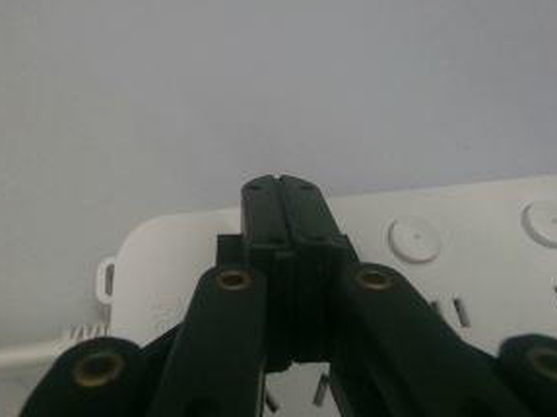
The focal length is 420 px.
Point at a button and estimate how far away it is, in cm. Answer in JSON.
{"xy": [414, 243], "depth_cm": 12.2}
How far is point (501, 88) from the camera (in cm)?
19.4
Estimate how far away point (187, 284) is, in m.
0.117
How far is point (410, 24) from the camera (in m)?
0.215
